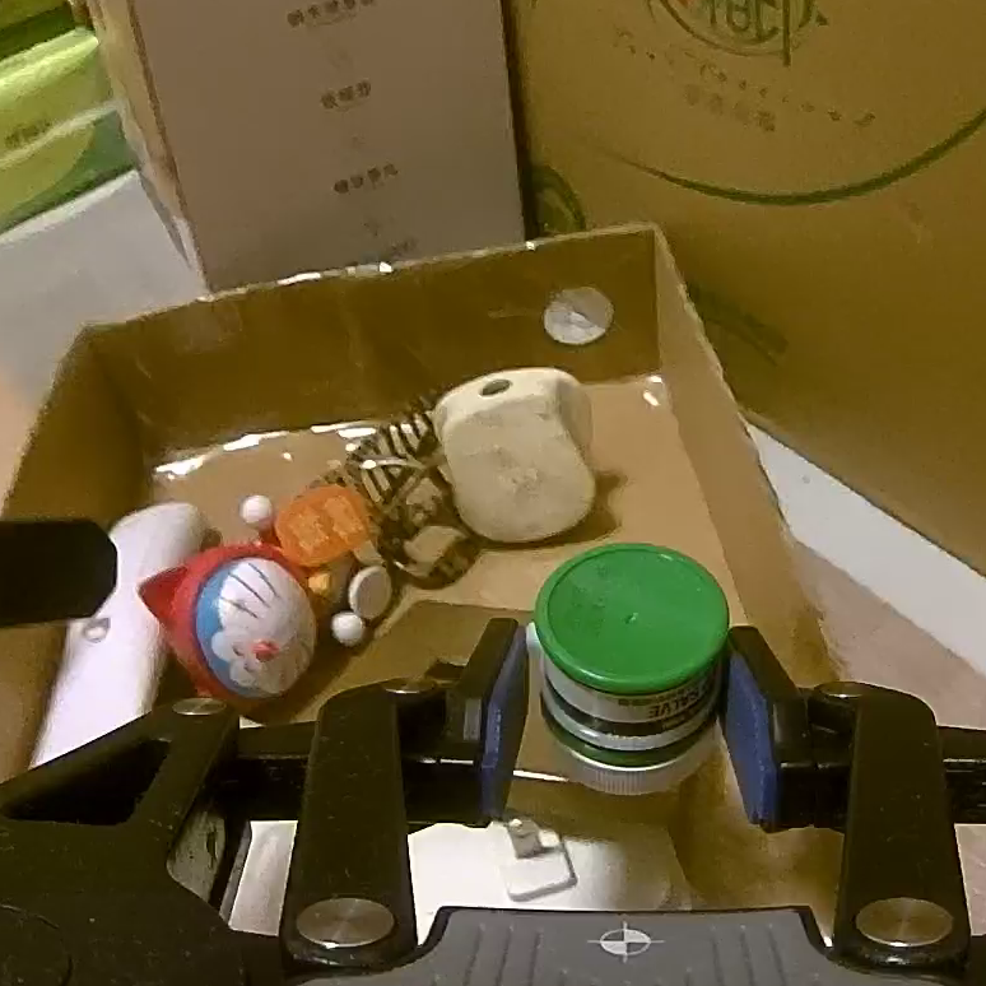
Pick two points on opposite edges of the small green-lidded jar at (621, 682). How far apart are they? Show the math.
True span ≈ 3.7 cm
Endpoints: (607, 791), (640, 544)
Span in the image = √((640 − 607)² + (791 − 544)²) = 249 px
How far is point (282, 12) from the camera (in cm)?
27.9
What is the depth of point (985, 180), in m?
0.215
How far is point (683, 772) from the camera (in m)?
0.132
